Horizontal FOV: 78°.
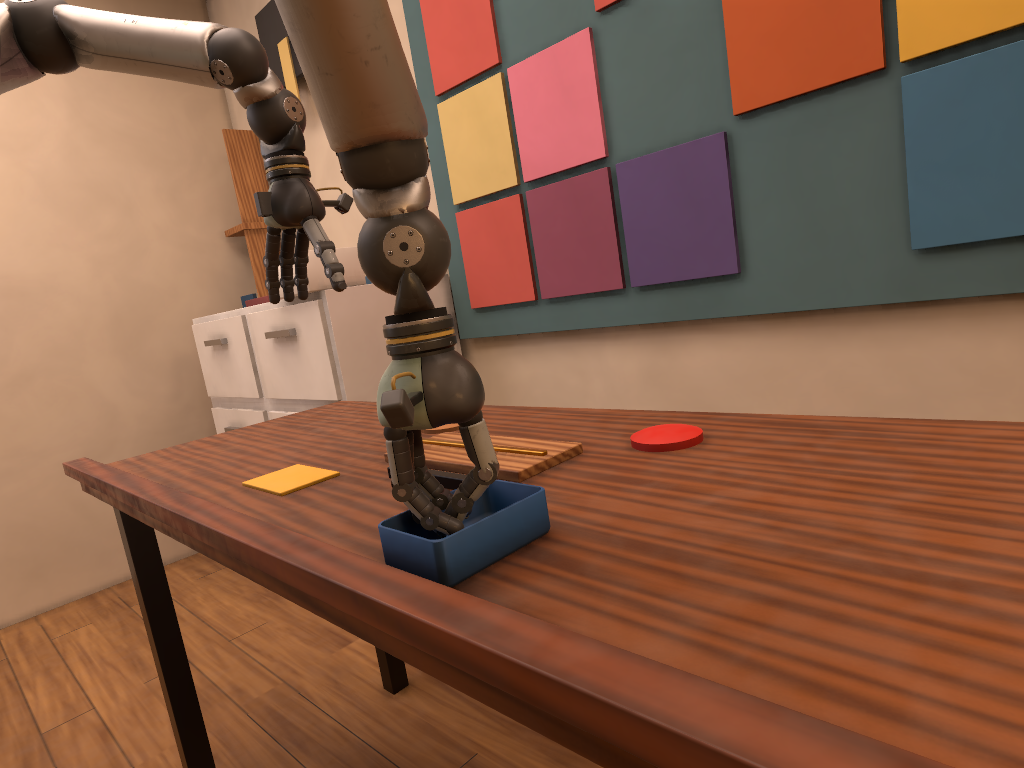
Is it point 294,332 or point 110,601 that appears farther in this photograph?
point 110,601

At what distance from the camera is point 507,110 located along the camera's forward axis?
6.016ft

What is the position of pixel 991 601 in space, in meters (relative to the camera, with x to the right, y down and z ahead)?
(0.281, 0.128, 0.373)

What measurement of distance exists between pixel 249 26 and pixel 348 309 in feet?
5.725

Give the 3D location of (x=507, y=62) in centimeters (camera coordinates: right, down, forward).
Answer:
(-1.3, -91.4, 180.7)

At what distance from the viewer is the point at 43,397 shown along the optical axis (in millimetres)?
2601

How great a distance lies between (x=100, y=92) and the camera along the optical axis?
9.005ft

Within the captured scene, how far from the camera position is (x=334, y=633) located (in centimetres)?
205.1

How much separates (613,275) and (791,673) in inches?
56.48

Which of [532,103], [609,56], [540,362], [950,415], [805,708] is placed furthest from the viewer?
[540,362]

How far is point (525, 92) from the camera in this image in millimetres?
1768

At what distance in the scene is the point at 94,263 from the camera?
272.8 centimetres

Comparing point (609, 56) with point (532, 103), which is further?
point (532, 103)

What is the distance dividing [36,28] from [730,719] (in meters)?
1.076

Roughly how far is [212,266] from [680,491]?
300.0 cm

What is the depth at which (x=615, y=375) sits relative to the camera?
6.006ft

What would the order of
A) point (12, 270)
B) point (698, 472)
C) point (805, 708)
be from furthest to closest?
point (12, 270) → point (698, 472) → point (805, 708)

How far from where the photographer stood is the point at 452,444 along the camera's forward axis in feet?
2.964

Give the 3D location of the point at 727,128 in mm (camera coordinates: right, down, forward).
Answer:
(480, -569, 1416)

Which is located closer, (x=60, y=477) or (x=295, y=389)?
(x=295, y=389)

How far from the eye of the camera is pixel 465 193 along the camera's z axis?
79.60 inches

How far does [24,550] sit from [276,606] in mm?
1138

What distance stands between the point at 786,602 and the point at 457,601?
21.3 cm
